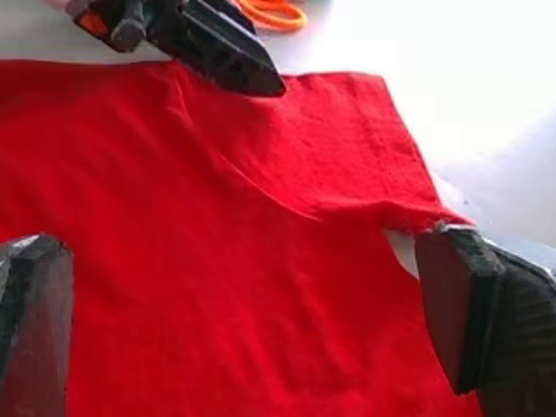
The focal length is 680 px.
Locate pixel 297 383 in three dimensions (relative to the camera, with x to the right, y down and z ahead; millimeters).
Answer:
(5, 53, 212)

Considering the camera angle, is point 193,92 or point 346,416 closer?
point 346,416

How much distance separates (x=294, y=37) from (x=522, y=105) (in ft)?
0.399

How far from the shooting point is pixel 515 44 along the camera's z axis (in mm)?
403

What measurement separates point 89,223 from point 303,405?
0.095 meters

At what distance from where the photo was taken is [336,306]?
23.6 cm

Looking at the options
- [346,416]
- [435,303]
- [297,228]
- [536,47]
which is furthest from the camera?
[536,47]

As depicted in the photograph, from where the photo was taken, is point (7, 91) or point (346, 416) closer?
point (346, 416)

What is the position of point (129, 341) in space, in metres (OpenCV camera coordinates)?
(-0.046, 0.041, 0.209)

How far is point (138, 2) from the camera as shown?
27.6 cm

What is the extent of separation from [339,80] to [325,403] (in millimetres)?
183

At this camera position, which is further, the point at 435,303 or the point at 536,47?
the point at 536,47

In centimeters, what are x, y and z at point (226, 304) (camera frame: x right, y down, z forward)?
(-1.8, 3.2, 22.9)

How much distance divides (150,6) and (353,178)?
0.112m

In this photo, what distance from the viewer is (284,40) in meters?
0.369

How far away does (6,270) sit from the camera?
7.5cm

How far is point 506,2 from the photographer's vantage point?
439mm

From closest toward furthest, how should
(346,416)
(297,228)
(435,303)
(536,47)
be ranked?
(435,303), (346,416), (297,228), (536,47)

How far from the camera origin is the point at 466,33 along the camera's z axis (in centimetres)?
40.3

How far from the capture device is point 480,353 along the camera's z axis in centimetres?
9.1

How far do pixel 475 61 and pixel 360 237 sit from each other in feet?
0.551

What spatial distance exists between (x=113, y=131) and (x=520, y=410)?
0.721 feet

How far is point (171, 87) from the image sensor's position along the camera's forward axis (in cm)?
30.3
